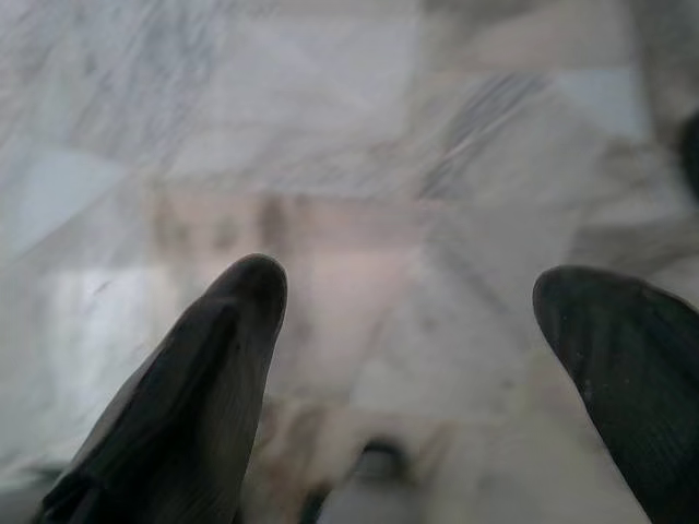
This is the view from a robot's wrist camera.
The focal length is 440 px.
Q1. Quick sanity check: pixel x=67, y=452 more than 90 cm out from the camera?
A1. No

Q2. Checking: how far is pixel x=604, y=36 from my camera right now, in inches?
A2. About 32.0 in from the camera.

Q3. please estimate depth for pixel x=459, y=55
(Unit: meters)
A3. Pixel x=459, y=55 sits about 0.777 m away.

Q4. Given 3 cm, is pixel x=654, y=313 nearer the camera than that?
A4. No

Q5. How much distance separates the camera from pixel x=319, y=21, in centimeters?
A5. Estimated at 80.6 cm.

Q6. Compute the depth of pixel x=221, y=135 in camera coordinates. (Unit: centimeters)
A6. Depth: 75.7 cm.

